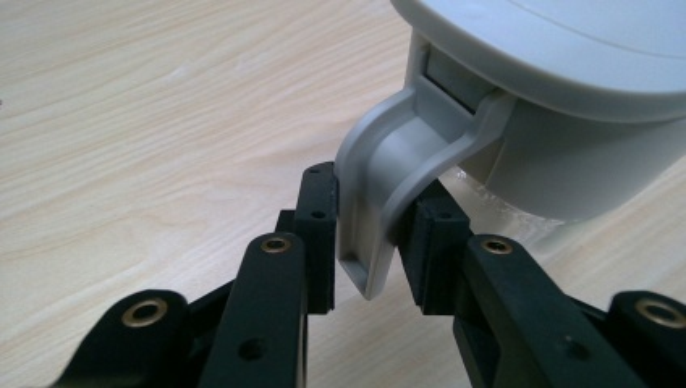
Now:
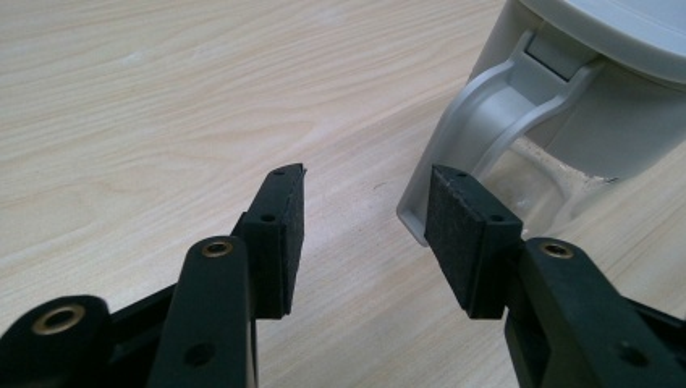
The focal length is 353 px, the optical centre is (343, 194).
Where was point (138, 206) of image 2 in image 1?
[187, 241]
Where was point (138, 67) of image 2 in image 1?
[182, 83]
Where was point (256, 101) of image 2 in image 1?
[303, 115]
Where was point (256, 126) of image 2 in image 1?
[304, 145]
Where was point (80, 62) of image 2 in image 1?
[127, 82]
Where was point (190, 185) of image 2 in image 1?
[237, 216]
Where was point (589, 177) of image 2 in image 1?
moved
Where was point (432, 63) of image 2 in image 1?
hidden
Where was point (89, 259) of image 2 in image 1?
hidden
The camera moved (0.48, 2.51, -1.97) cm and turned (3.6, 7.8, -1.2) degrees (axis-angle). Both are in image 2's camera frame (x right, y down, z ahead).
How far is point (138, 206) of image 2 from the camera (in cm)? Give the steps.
Same point in image 1: (187, 241)
Lens distortion: small
Without the rotation = (187, 241) rotated by (-3.6, -7.8, 1.2) degrees = (122, 264)
Disparity in y = 264 - 206 = 58 px
Pixels from centre = 264 - 194 = 70 px
Depth = (focal length * move down - pixels from centre * move ahead) / disparity = (353 * 2.51 - 70 * (-1.97)) / 58 = (886.03 - (-137.9)) / 58 = 1023.93 / 58 = 17.7 cm
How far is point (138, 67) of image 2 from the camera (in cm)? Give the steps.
Same point in image 1: (182, 83)
Lens distortion: small
Without the rotation = (182, 83) rotated by (-3.6, -7.8, 1.2) degrees = (126, 96)
Disparity in y = 96 - 67 = 29 px
Pixels from centre = 96 - 194 = -98 px
Depth = (focal length * move down - pixels from centre * move ahead) / disparity = (353 * 2.51 - (-98) * (-1.97)) / 29 = (886.03 - 193.06) / 29 = 692.97 / 29 = 23.9 cm
